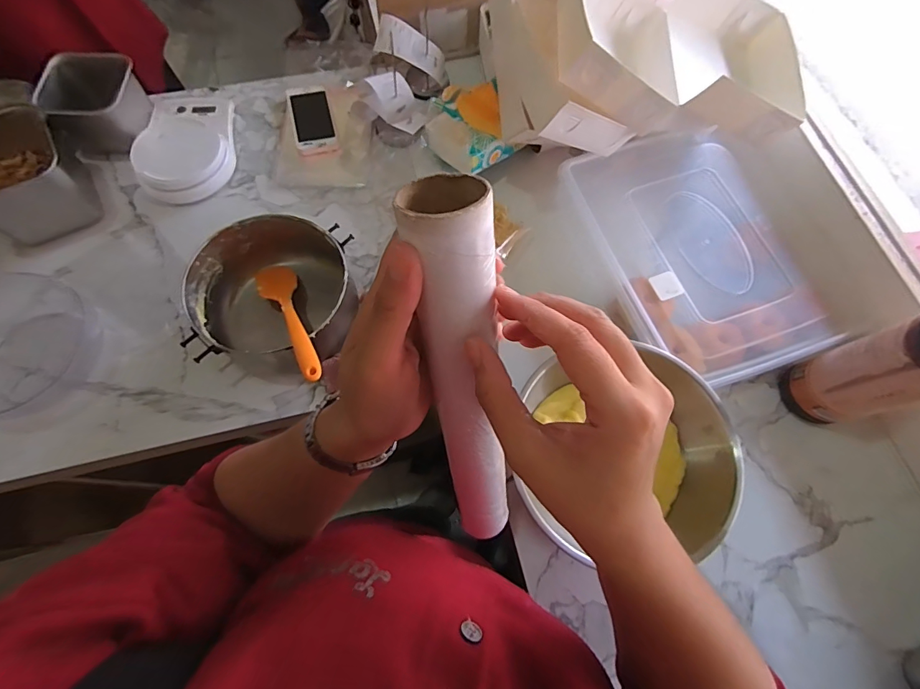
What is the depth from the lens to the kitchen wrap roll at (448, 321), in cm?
28.0
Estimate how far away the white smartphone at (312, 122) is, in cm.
70.8
